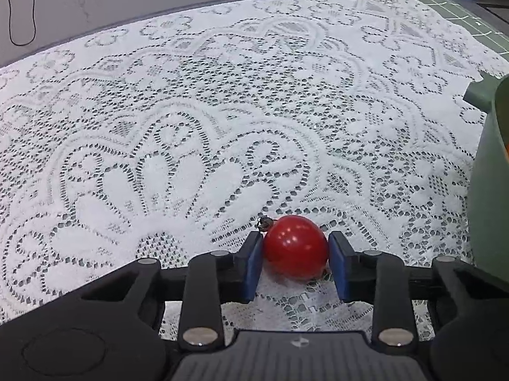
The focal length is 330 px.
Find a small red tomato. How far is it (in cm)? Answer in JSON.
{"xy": [295, 246], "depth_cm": 14.9}
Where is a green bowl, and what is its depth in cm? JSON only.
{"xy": [492, 175], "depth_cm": 13.1}
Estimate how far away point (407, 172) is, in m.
0.218
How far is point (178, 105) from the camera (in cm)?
24.1
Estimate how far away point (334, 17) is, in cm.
37.5
